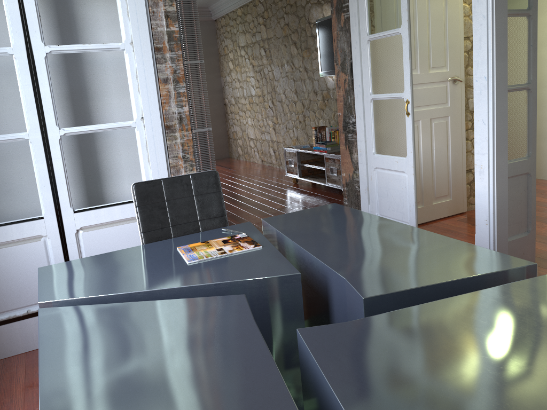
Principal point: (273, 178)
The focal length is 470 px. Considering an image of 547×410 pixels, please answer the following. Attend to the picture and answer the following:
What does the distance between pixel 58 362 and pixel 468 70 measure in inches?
161

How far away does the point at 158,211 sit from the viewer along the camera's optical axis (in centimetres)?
222

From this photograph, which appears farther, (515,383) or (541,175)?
(541,175)

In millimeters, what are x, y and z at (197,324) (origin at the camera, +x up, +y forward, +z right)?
(-406, 1312, -211)

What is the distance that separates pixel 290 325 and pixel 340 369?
2.00 feet

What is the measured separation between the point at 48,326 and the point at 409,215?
260 cm

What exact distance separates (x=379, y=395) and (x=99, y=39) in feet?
8.70

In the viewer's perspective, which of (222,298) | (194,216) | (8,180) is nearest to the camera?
(222,298)

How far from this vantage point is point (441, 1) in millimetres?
3976

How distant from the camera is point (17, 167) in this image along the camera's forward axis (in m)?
2.77

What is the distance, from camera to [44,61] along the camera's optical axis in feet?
8.05

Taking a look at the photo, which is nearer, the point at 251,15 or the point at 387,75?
the point at 387,75

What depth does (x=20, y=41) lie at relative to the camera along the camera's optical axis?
239 cm

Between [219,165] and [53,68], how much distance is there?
6.23m

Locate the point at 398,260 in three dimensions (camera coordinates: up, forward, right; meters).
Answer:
(-0.28, 1.65, 0.44)

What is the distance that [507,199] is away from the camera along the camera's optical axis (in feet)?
9.06

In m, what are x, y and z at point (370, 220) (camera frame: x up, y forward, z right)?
(-0.19, 2.15, 0.44)

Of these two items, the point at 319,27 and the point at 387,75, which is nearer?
the point at 387,75

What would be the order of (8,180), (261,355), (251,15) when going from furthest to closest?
(251,15)
(8,180)
(261,355)

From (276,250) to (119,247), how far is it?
1272 mm

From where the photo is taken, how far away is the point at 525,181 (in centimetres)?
299

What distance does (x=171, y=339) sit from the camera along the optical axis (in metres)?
1.24

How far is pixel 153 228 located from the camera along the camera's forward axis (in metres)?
2.20
